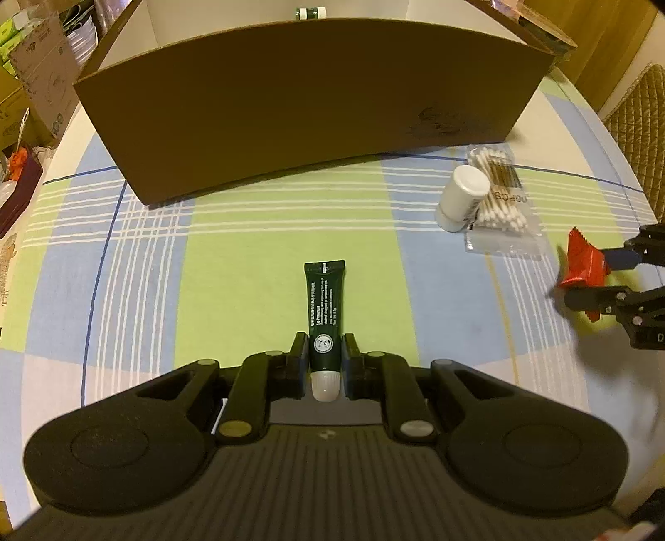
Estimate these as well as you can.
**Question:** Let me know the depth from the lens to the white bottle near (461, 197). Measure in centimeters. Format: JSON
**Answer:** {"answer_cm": 18.2}

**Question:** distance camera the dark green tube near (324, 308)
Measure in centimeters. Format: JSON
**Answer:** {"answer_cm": 16.4}

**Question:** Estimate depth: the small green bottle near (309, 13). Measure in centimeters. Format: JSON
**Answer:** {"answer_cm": 25.0}

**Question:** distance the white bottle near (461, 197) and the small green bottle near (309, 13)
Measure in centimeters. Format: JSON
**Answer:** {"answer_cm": 25.7}

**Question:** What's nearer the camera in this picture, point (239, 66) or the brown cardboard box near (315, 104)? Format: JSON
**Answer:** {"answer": "point (239, 66)"}

